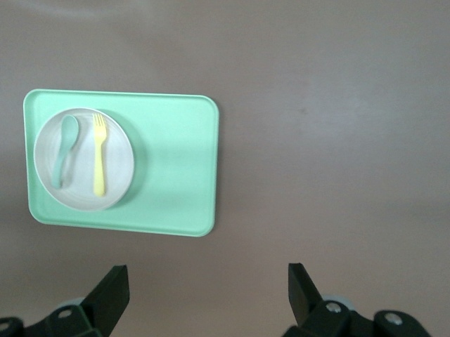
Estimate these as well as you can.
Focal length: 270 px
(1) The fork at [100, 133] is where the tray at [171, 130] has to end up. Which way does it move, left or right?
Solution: left
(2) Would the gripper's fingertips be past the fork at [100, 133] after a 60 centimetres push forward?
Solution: yes
